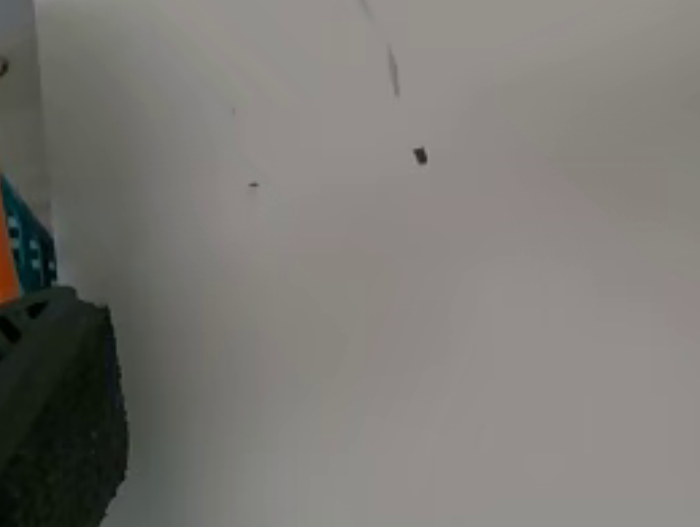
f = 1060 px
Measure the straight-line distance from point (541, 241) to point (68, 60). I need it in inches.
It's about 7.5 inches.
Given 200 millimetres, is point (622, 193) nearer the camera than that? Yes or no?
no
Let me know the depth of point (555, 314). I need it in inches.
Roughly 12.9 inches from the viewpoint.
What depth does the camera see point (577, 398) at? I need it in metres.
0.318 metres or so.
